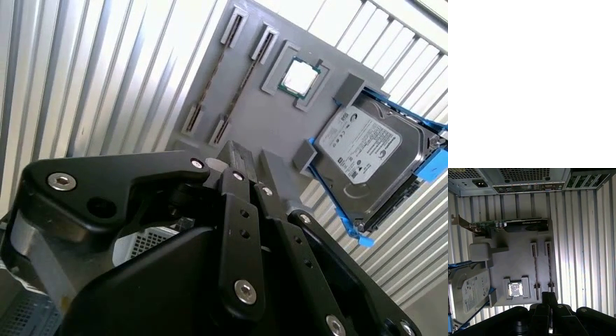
depth of the chip @ (x=515, y=290)
13.6 inches

Estimate how far from the lens the tray @ (x=514, y=262) is.
13.9 inches

Can you tell me whether the surface at (x=554, y=177) or the surface at (x=459, y=202) is closer to the camera?
the surface at (x=554, y=177)

Depth to the surface at (x=610, y=299), please.
13.8 inches

The surface at (x=507, y=241) closer than 9 inches to the lens?
no

I need the actual distance from the tray @ (x=514, y=262) to the chip @ (x=515, y=290), not the on-screen one.
2.7 inches

Let me check the distance from the surface at (x=551, y=216) to the surface at (x=610, y=299).
10.5 inches

